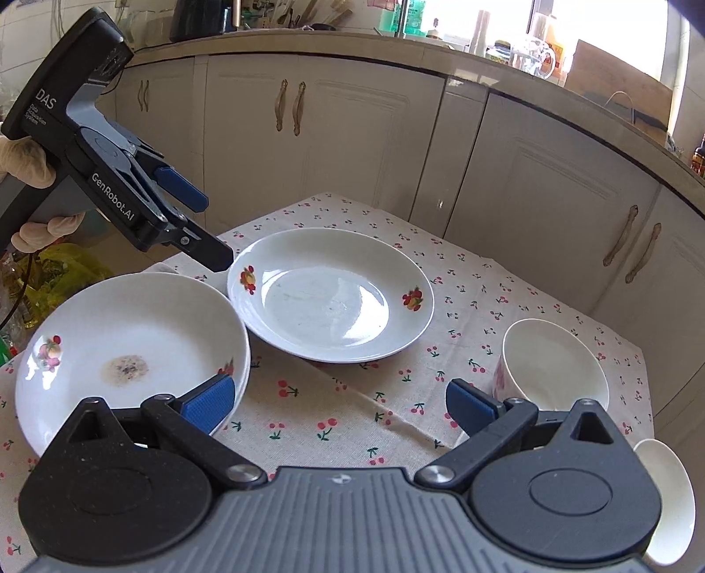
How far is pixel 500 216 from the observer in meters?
0.592

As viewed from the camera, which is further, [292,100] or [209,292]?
[292,100]

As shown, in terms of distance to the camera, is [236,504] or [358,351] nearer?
[236,504]

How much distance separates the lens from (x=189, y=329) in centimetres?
23.9

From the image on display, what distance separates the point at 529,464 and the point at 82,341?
296 mm

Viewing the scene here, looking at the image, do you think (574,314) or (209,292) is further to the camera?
(574,314)

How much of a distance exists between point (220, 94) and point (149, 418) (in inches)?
40.90

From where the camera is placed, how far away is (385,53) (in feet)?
1.628

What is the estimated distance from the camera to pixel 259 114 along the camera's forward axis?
2.548 ft

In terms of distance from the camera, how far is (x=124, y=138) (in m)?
0.173

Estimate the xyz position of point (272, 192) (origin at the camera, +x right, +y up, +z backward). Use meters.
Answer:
(-0.199, 0.316, -0.898)

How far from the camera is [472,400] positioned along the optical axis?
0.106m

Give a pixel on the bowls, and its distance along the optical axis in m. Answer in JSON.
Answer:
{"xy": [556, 365], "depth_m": 0.245}

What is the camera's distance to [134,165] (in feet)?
0.460

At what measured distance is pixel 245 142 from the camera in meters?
0.855

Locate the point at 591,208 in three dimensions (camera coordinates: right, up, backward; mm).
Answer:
(474, 177, -470)

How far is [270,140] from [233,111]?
175mm

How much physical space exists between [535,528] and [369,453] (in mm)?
173
